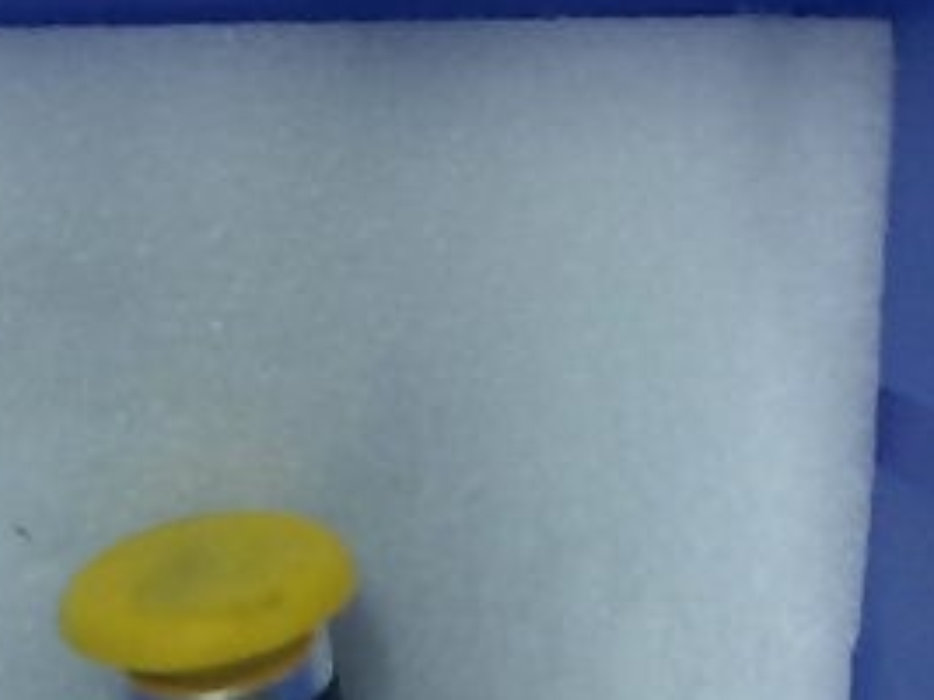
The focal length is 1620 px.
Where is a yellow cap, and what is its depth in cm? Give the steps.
Position in the image: (208, 593)
Edges: (65, 630), (350, 558)
Apparent size = √((350 - 65)² + (630 - 558)²) = 294 px
True size ≈ 3.7 cm
Distance from the camera = focal length × true size / apparent size = 1620 × 3.7 / 294 = 20.4 cm
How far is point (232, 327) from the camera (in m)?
0.223
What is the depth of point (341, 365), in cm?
22.5
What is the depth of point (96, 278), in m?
0.221
